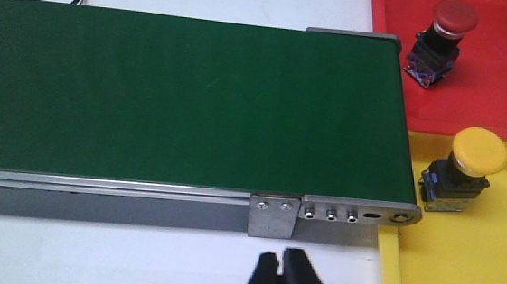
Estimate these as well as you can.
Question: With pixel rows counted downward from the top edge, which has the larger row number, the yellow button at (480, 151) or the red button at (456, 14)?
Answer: the yellow button

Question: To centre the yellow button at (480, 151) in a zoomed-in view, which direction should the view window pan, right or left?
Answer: right

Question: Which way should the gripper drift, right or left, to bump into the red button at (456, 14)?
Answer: right

